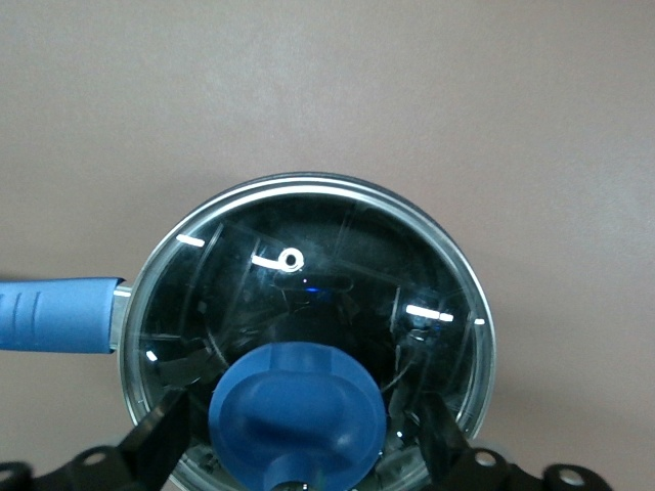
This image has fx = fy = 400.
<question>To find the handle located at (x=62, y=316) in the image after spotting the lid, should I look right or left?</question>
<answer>Left</answer>
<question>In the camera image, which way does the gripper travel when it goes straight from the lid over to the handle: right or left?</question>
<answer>Left</answer>
